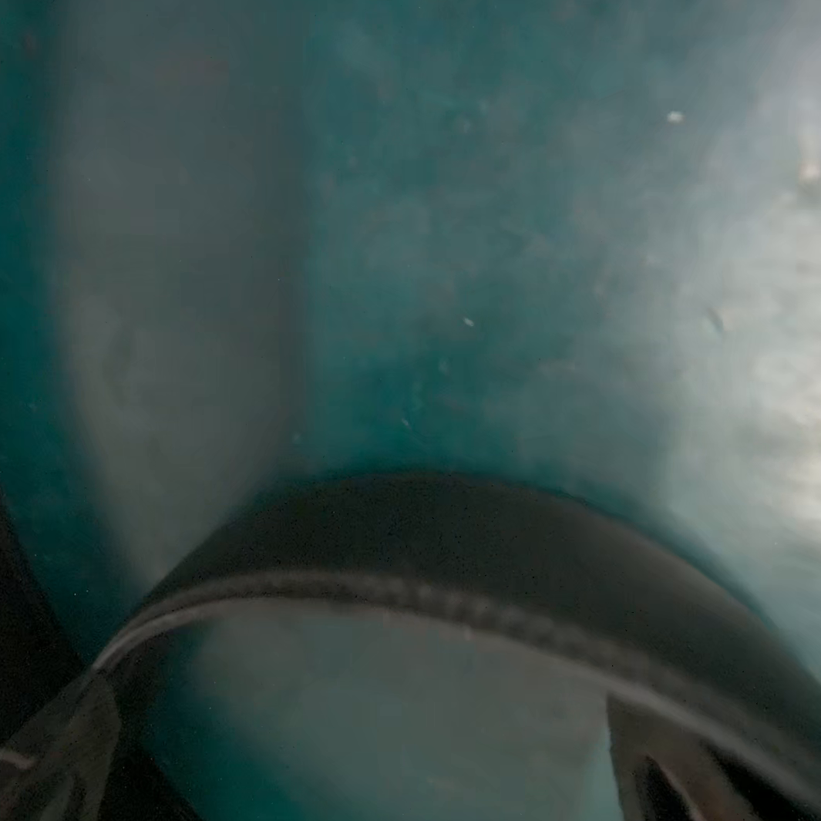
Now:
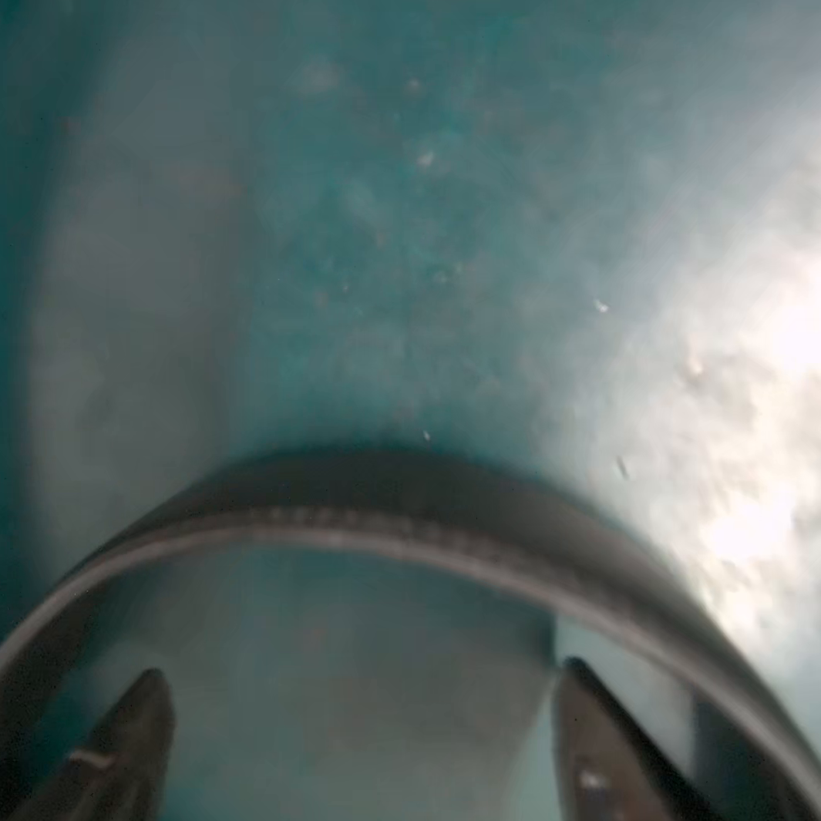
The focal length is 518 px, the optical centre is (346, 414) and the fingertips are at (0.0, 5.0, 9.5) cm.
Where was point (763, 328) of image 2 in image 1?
out of view
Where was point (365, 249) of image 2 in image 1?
[370, 108]
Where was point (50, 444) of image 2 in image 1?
[91, 395]
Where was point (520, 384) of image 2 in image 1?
[576, 239]
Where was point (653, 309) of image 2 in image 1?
[746, 104]
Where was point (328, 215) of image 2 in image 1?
[323, 75]
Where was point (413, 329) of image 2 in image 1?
[438, 196]
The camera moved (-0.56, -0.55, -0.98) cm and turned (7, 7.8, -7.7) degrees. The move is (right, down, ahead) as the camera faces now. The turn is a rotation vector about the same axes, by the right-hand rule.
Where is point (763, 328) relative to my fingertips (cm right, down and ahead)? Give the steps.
Same point in image 1: out of view, so can't triangulate
Depth by eye: about 8.2 cm
Right of the camera = (x - centre x) * depth / focal length = (763 - 346) * 8.2 / 518 = 6.6 cm
Down from the camera = (y - centre y) * depth / focal length = (328 - 414) * 8.2 / 518 = -1.4 cm
Offset = (right, down, depth) - fingertips = (6.6, -1.4, 8.2) - (0.0, 5.0, 9.5) = (6.6, -6.4, -1.3) cm
Between the fingers? no
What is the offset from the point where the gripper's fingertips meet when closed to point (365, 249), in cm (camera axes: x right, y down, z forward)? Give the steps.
Same point in image 1: (370, 108)
Lens distortion: small, but non-square pixels can throw off triangulation
Depth by eye: about 9.3 cm
Right of the camera: about 0.3 cm
Down from the camera: about -2.8 cm
Offset = (right, down, depth) - fingertips = (0.3, -2.8, 9.3) - (0.0, 5.0, 9.5) = (0.3, -7.8, -0.2) cm
Between the fingers? no
